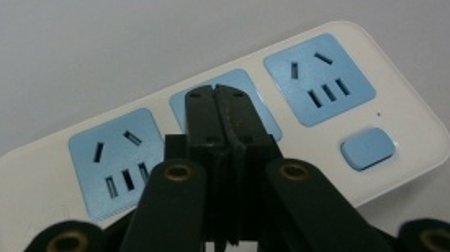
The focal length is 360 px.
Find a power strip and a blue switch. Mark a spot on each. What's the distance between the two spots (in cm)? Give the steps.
Power strip: at (349, 120), depth ≈ 13.8 cm
Blue switch: at (369, 146), depth ≈ 13.1 cm
Offset across the image ≈ 1.0 cm
Depth offset = 13.8 - 13.1 = 0.7 cm
Distance = sqrt(offset across the image^2 + depth offset^2) = sqrt(1.0^2 + 0.7^2) = 1.2 cm
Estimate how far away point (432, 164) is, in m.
0.130
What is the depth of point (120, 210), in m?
0.125
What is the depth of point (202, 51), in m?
0.191
